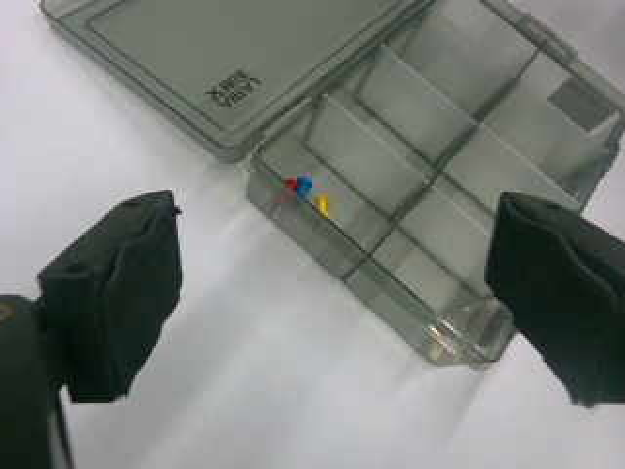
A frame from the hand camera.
In terms of distance from the camera, by what margin does the point at x=528, y=55 exceed the point at x=131, y=223?
Answer: About 18.0cm
What depth does the camera see the point at x=329, y=110 at?
Answer: About 19.9cm
Are the camera and the point at x=165, y=358 separated by more than 38cm? (yes/no)
Answer: No
depth from camera for the point at x=200, y=280
Answer: About 19.0cm
The point at x=456, y=137 — depth?
Answer: About 22.4cm
Checking: how far is the point at x=88, y=155 from the point at x=528, y=55?
Answer: About 25.9cm
